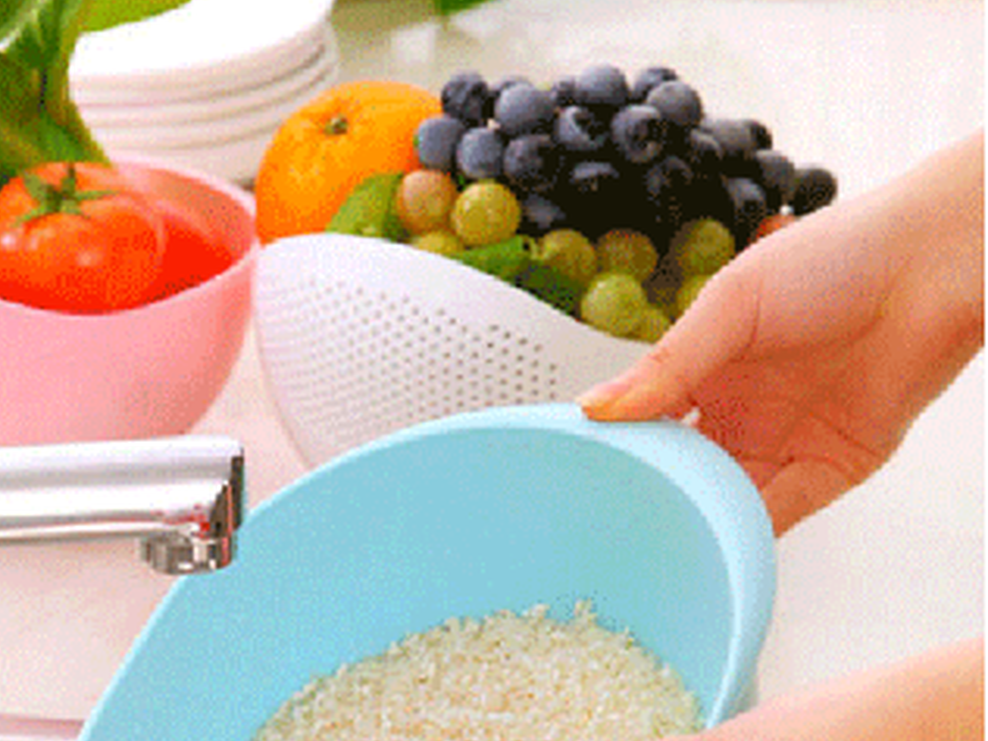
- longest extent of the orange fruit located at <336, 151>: 0.3 feet
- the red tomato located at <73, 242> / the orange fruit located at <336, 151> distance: 0.4 feet
